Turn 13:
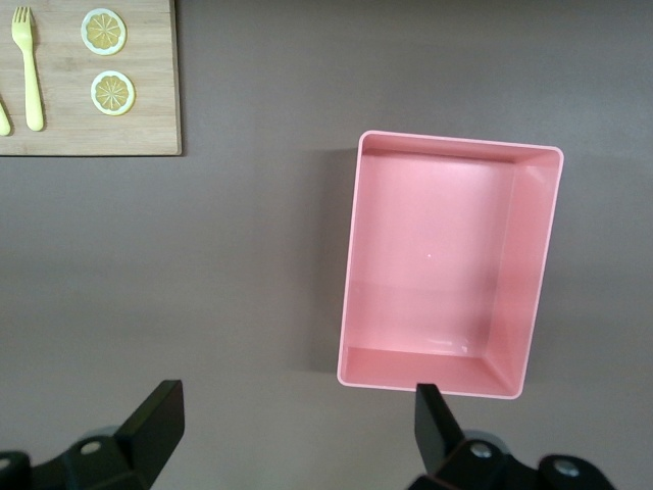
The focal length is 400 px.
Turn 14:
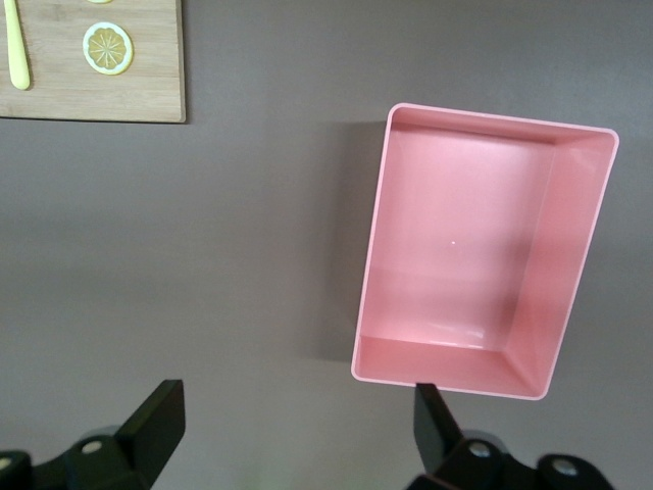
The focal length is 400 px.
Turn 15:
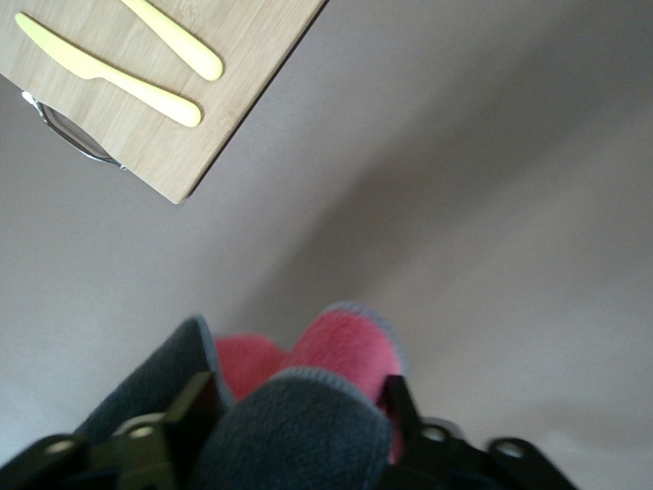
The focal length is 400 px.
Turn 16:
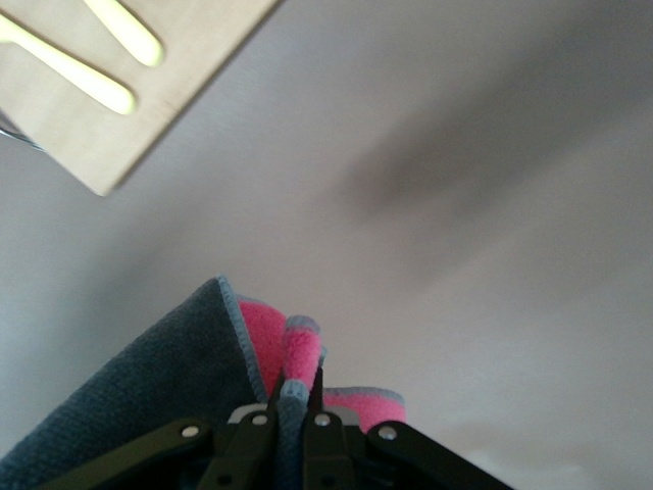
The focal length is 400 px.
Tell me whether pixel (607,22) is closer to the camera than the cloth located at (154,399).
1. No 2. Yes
1. No
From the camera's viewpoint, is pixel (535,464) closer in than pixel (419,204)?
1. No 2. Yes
1. No
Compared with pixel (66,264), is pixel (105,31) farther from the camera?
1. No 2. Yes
1. No
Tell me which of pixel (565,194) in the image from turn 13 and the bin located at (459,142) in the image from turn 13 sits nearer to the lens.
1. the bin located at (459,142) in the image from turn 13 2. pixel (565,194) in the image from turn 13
1. the bin located at (459,142) in the image from turn 13
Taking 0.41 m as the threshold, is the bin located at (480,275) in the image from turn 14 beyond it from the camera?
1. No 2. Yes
2. Yes
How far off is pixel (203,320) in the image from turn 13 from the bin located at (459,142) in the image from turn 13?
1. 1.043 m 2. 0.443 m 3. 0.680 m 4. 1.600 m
2. 0.443 m
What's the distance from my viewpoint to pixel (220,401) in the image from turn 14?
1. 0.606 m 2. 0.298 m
1. 0.606 m
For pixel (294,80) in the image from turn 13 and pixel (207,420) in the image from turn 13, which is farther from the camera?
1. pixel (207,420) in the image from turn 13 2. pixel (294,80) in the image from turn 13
1. pixel (207,420) in the image from turn 13
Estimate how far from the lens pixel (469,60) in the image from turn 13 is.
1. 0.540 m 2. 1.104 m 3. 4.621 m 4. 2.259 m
1. 0.540 m
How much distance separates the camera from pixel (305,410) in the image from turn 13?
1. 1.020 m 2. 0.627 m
2. 0.627 m
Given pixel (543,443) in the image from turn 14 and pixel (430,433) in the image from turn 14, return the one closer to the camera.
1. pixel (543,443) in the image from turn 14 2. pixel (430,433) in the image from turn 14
2. pixel (430,433) in the image from turn 14
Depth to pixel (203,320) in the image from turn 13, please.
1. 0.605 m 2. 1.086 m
1. 0.605 m
